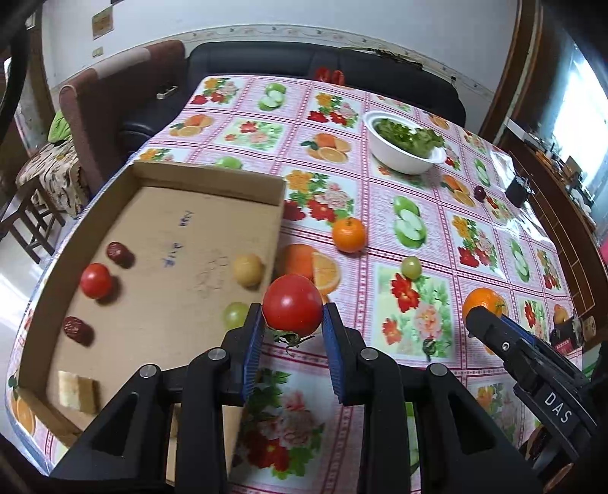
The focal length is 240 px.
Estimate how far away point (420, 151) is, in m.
0.311
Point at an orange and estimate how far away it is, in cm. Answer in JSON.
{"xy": [349, 235], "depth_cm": 21.5}
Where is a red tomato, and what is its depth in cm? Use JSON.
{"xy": [292, 304], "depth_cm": 10.8}
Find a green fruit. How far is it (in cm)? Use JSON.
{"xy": [235, 314], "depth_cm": 16.3}
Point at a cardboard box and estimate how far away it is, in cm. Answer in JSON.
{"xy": [184, 220], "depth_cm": 23.0}
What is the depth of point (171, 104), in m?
1.036
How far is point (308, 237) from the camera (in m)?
0.240
